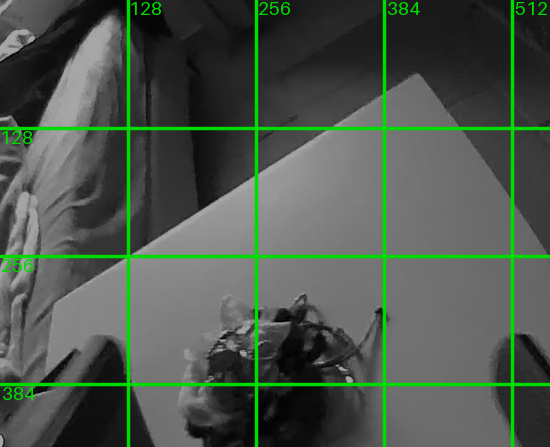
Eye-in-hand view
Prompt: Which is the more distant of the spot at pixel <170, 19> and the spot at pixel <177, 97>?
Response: The spot at pixel <170, 19>, by depth.

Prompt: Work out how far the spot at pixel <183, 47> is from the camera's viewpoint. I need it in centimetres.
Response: About 167.5 centimetres.

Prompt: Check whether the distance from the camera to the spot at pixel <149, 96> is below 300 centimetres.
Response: Yes.

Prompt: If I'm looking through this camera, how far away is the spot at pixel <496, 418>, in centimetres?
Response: Somewhere near 21.6 centimetres.

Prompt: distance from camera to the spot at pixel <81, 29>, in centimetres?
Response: I'd estimate 119.3 centimetres.

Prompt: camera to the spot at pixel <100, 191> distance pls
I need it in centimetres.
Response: 75.9 centimetres.

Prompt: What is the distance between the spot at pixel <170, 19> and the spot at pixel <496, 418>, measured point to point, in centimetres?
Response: Approximately 173.0 centimetres.

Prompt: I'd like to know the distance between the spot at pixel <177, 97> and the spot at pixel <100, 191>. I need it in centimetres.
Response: I get 64.5 centimetres.

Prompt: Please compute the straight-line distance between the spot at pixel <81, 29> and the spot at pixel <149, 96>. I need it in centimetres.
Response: Close to 29.6 centimetres.

